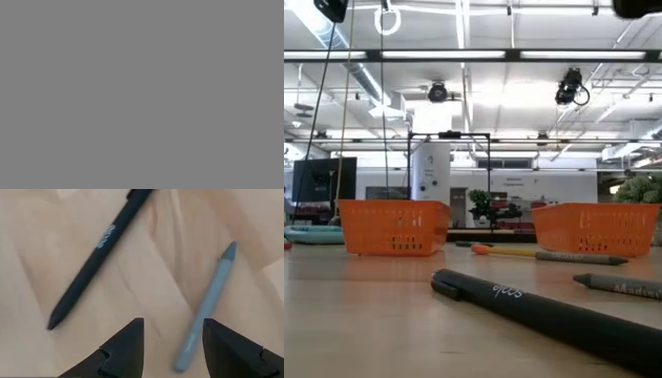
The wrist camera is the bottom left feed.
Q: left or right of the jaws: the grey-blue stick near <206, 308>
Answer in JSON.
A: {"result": "right"}
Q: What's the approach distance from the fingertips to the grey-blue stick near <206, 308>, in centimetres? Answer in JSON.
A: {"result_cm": 3.7}
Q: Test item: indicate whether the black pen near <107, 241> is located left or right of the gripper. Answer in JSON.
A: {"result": "left"}
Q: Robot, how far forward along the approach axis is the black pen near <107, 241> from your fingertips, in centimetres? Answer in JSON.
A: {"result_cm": 6.5}
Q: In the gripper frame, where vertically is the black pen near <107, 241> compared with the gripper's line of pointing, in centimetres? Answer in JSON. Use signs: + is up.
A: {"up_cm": 2.8}
